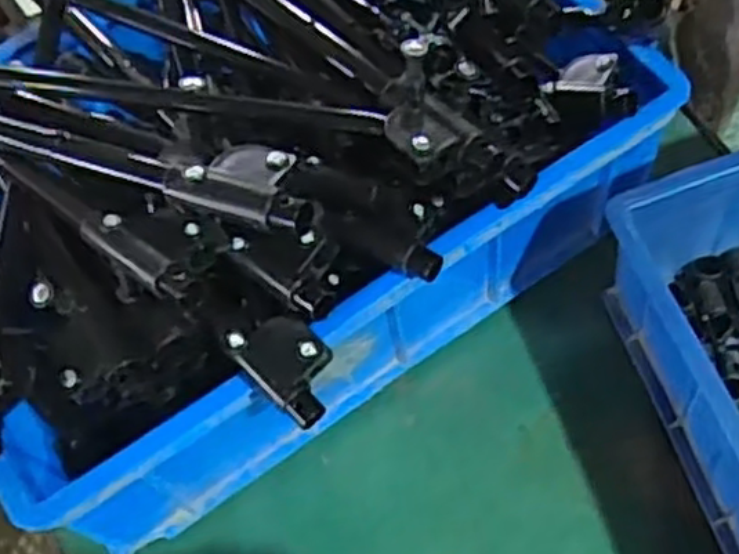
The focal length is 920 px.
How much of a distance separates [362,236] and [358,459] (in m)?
0.20

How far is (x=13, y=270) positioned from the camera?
578mm

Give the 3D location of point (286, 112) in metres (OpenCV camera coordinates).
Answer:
(-0.047, -0.098, 0.572)

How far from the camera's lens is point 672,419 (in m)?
0.66

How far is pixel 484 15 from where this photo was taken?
60.5 cm

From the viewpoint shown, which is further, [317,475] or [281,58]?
[317,475]

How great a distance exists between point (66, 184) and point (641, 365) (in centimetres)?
42.1

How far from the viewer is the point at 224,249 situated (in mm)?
532

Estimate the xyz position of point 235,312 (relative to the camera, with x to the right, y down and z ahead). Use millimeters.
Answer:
(-79, 24, 575)

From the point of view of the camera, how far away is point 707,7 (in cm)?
113.3

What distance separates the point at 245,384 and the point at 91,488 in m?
0.11

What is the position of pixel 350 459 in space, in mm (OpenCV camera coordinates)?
(-12, 141, 699)

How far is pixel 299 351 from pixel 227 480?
0.605ft

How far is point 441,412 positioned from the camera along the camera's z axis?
27.91 inches

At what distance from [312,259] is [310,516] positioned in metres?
0.24

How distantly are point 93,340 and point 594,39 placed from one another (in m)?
0.41

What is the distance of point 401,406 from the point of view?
71.6 cm

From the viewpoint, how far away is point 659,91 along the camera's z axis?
0.65m

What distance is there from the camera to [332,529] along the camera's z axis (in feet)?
2.21
